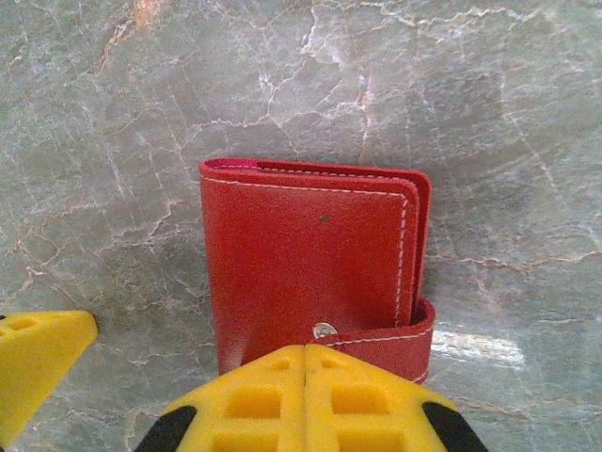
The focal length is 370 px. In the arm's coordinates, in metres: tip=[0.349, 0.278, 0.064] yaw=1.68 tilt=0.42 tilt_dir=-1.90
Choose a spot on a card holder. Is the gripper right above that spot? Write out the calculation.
Card holder: at (310, 263)
Spot straight below the gripper: (334, 316)
Gap right in the image ≈ -0.007 m
Gap up in the image ≈ 0.018 m
Image right, in the arm's axes = (cos(yaw), sin(yaw)) = (cos(1.68), sin(1.68)) = (-0.109, 0.994)
Image up, in the arm's axes = (-sin(yaw), cos(yaw)) = (-0.994, -0.109)
Move = gap right × image right + gap up × image up = -0.007 × (-0.109, 0.994) + 0.018 × (-0.994, -0.109) = (-0.017, -0.009) m
Goal = tip + move = (0.349, 0.278) + (-0.017, -0.009) = (0.332, 0.269) m
Distance to move = √((-0.017)² + (-0.009)²) = 0.019 m
Lined up (within 0.02 m)? 0.019 < 0.02, so yes
